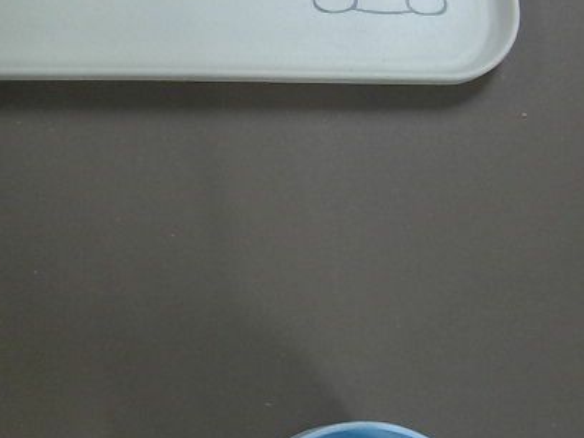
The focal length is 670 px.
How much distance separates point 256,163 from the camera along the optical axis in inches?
10.86

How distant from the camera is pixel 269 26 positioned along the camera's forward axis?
28.7 centimetres

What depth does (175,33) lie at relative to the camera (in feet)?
0.93

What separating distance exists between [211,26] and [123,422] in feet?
0.53

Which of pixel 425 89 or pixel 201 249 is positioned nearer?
pixel 201 249

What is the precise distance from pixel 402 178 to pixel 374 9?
0.08 m

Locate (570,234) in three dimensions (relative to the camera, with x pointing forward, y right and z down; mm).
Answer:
(280, 120, 6)

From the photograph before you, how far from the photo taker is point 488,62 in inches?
11.23

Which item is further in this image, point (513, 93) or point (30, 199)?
point (513, 93)

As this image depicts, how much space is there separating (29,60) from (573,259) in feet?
0.78

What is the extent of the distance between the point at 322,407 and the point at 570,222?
0.436ft

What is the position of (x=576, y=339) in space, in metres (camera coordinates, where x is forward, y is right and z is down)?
(0.271, 0.119, 0.051)

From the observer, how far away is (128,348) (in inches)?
10.10

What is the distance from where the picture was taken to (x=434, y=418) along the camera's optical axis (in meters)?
0.26

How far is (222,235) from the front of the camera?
26.8 centimetres

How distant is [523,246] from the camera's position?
10.92 inches

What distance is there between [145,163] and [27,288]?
0.07 metres

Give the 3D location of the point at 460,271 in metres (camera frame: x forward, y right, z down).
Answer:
(0.273, 0.070, 0.022)

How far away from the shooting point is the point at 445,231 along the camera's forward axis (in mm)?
276
